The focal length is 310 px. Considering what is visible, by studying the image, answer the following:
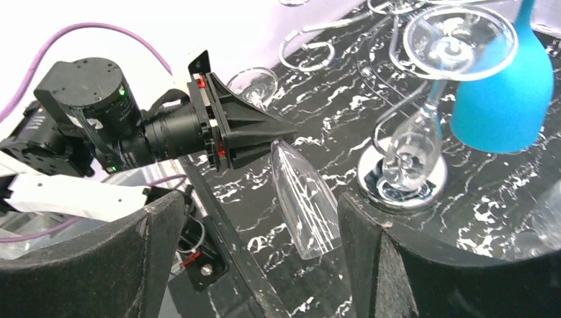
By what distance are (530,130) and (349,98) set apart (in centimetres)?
39.5

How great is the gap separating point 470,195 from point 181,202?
48.0 centimetres

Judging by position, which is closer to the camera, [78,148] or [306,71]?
[78,148]

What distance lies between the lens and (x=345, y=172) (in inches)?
22.52

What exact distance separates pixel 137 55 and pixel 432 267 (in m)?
0.700

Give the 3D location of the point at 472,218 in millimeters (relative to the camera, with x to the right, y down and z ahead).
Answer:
(285, 88, 464)

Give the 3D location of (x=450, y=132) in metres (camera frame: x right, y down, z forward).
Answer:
(0.299, -0.047, 0.552)

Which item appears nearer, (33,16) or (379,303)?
(379,303)

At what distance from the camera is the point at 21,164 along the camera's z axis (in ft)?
1.143

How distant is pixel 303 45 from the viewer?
2.661 ft

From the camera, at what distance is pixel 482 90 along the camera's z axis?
294 mm

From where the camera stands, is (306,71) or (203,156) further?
(306,71)

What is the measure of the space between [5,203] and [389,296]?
1.871 feet

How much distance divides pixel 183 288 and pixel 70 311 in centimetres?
52.9

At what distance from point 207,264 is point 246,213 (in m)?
0.115

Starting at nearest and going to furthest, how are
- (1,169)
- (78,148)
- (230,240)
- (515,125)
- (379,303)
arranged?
(379,303)
(515,125)
(78,148)
(1,169)
(230,240)

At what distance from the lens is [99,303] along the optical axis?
75 mm

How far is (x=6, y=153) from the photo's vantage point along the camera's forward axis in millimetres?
322

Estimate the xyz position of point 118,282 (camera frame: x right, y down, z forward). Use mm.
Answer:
(-45, 34, 84)

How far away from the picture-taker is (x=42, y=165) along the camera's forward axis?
32.1 cm

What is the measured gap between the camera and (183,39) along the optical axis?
26.30 inches

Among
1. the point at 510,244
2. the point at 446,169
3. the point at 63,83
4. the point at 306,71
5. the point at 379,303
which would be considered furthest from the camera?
the point at 306,71

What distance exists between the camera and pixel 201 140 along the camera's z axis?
333 mm
